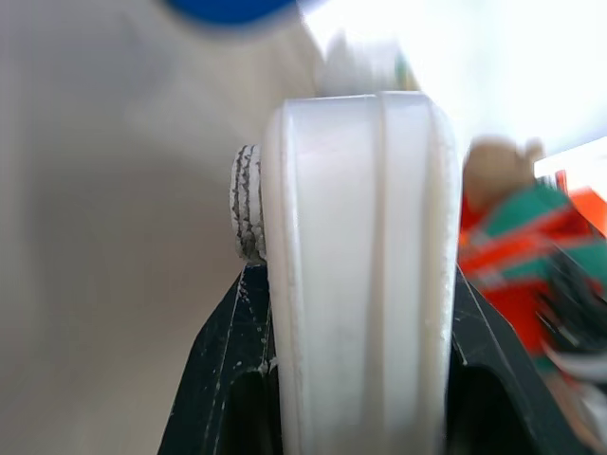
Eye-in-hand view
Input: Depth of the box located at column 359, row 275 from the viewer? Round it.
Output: about 6 centimeters
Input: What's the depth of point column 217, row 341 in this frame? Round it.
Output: about 6 centimeters
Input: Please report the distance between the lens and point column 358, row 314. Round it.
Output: about 6 centimeters
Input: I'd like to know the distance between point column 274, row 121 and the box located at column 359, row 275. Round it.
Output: about 3 centimeters
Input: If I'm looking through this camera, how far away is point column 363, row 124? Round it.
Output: about 6 centimeters
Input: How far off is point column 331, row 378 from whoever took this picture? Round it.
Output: about 6 centimeters
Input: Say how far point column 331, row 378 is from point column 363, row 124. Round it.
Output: about 4 centimeters
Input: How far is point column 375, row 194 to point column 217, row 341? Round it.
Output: about 4 centimeters
